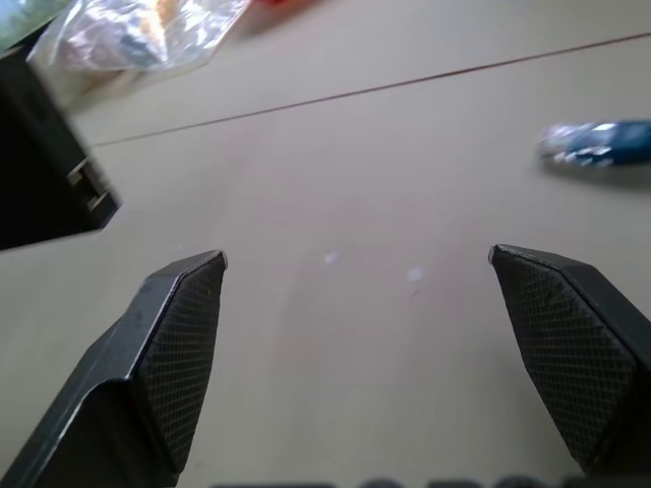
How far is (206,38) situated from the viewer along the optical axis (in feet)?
1.331

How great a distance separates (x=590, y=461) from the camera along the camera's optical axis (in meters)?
0.064

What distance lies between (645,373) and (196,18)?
0.462 meters

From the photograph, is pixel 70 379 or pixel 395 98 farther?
pixel 395 98

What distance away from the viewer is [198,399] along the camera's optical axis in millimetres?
76

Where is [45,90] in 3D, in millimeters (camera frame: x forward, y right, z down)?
(97, -67, -37)

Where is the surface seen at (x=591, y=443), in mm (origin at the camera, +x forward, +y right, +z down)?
(64, 44, 32)

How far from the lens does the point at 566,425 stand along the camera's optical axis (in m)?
0.071

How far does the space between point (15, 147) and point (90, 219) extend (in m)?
0.023

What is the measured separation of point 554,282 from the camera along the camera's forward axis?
0.074 metres

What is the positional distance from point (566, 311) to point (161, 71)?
17.67 inches

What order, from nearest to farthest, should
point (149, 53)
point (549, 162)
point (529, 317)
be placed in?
point (529, 317) → point (549, 162) → point (149, 53)

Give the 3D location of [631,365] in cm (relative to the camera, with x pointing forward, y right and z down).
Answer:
(5.7, 4.4, 1.7)

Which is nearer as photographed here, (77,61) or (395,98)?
(395,98)

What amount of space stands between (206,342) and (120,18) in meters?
0.462

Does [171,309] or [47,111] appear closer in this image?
[171,309]

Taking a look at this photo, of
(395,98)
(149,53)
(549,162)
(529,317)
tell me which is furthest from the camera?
(149,53)

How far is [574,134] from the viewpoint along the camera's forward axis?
0.136 meters

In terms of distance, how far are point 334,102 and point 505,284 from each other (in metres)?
0.169

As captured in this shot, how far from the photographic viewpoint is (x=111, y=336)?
0.064 metres

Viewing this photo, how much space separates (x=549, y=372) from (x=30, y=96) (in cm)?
12.8

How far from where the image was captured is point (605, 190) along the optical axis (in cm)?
12.7

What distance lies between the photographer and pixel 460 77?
0.635 ft
